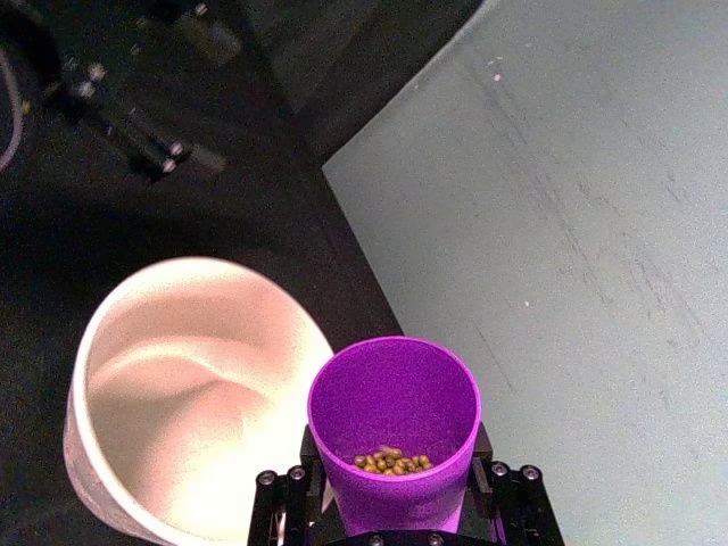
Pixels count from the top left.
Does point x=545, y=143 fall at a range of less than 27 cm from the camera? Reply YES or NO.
NO.
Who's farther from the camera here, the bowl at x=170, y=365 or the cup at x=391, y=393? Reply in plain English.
The bowl is further.
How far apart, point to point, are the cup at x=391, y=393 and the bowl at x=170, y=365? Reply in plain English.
Around 15 cm.
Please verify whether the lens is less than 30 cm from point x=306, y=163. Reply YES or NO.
NO.
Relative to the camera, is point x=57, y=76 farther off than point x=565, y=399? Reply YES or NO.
NO.
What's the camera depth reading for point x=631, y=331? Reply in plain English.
The depth is 60 cm.
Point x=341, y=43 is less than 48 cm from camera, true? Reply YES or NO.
NO.
